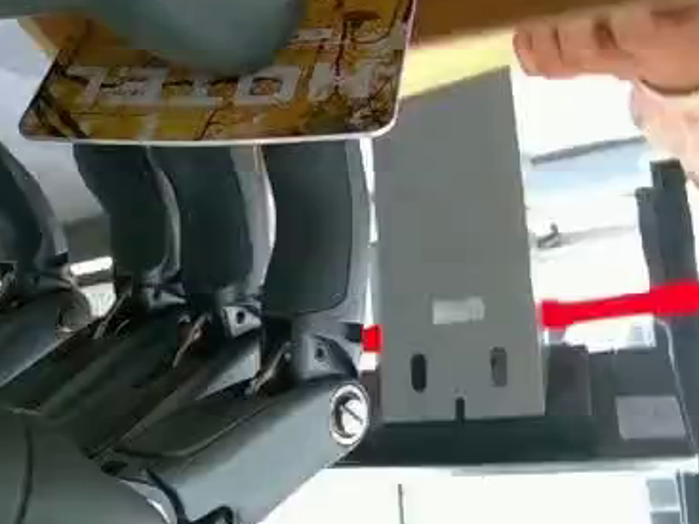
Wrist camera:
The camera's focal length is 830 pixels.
i need the depth for the point at (425, 420)
Answer: 105.1 cm
Does the point at (635, 254) lie farther from the camera than the point at (627, 429)?
Answer: yes
What's the range from the camera to the point at (648, 166)?
Answer: 333.9 cm
Can you see whether the point at (442, 403) or the point at (602, 151) is farther from the camera?
Answer: the point at (602, 151)
the depth at the point at (509, 183)?
Answer: 110.0 cm
distance from the point at (509, 183) to the point at (602, 151)?
Answer: 239.6 cm
